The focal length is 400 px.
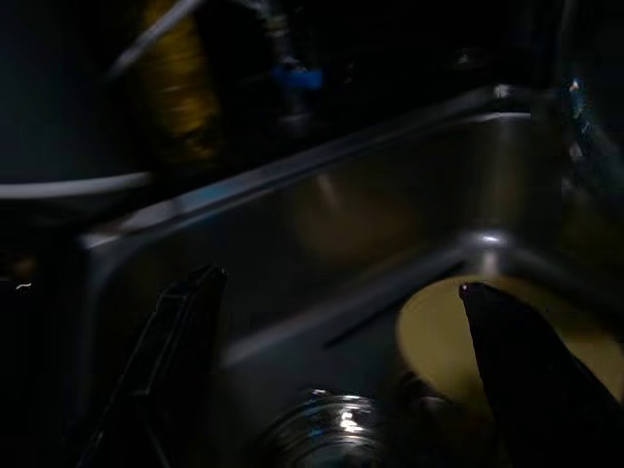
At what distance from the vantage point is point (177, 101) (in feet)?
1.343

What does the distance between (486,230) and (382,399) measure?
0.265m

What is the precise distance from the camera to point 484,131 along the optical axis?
0.467m

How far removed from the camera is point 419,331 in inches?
17.48

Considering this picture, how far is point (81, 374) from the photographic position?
0.814 ft

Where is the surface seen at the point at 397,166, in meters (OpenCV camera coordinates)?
(0.096, -0.075, 0.459)

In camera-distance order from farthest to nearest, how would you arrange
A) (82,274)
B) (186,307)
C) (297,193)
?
(297,193), (82,274), (186,307)

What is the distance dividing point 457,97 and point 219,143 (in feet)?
0.954

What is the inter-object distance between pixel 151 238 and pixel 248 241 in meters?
0.097

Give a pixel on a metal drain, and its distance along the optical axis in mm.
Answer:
(322, 433), 354 mm

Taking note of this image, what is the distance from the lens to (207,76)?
406mm

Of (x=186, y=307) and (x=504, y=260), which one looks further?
(x=504, y=260)

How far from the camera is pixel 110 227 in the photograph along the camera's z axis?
366mm

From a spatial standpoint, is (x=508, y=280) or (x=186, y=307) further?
(x=508, y=280)

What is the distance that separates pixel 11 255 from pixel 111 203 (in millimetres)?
90

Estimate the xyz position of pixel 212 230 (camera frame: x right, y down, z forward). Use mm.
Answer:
(-104, 0, 397)

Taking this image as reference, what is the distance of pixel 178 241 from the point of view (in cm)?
38.4

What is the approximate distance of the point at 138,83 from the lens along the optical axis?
1.267 ft
